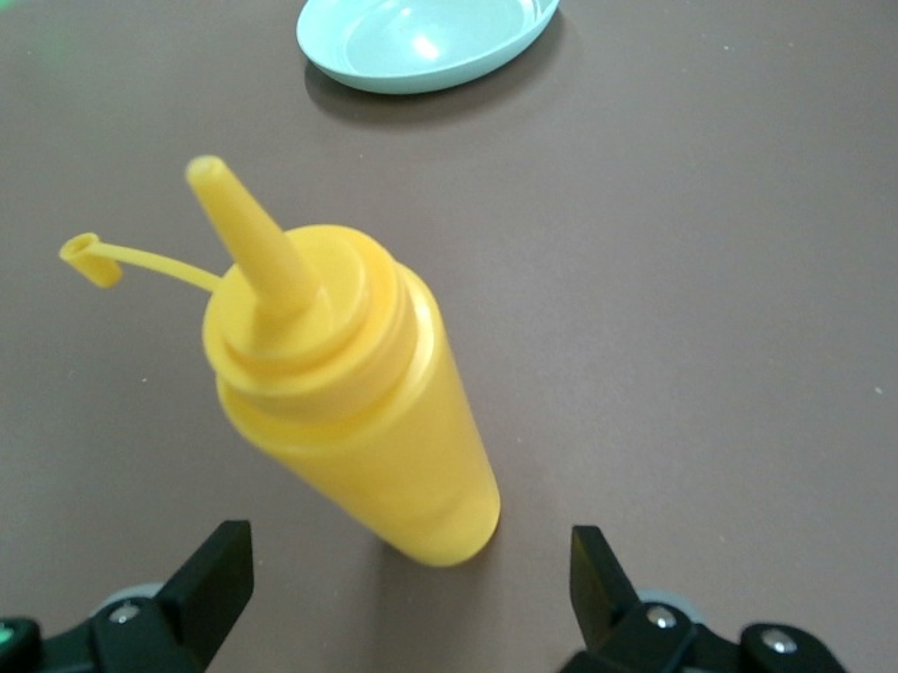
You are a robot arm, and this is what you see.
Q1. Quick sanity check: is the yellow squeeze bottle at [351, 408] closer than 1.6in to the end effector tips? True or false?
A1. false

